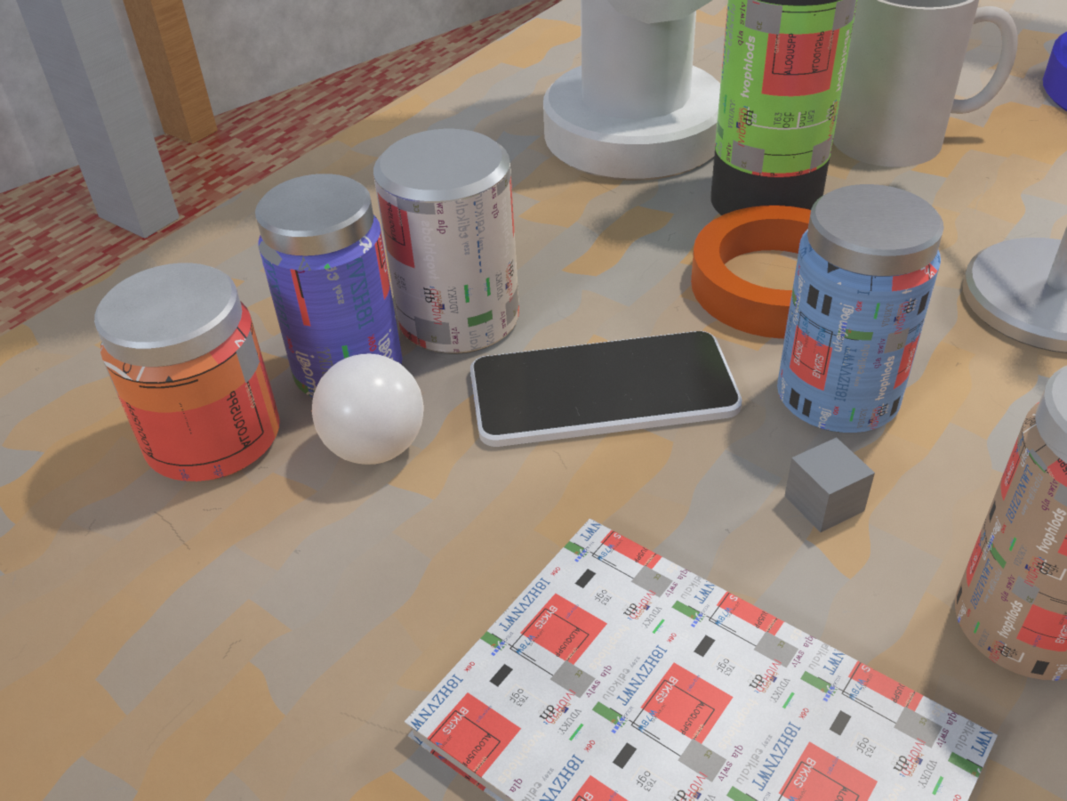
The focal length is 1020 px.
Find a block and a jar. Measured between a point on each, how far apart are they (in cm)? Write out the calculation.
Block: at (829, 484), depth ≈ 47.6 cm
Jar: at (326, 274), depth ≈ 50.7 cm
Offset across the image ≈ 26.1 cm
Depth offset = 50.7 − 47.6 = 3.1 cm
Distance = √(offset across the image² + depth offset²) = √(26.1² + 3.1²) = 26.3 cm
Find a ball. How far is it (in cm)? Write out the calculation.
Pixel: (367, 408)
Opposite edges: (328, 370), (406, 448)
Size in the image = √((406 − 328)² + (448 − 370)²) = 110 px
Real size ≈ 5.5 cm
Distance from the camera = focal length × real size / size in the image = 1020 × 5.5 / 110 = 51.0 cm
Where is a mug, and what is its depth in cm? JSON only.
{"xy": [911, 76], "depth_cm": 68.9}
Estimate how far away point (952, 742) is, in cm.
39.6
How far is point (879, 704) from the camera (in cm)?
40.9
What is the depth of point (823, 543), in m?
0.485
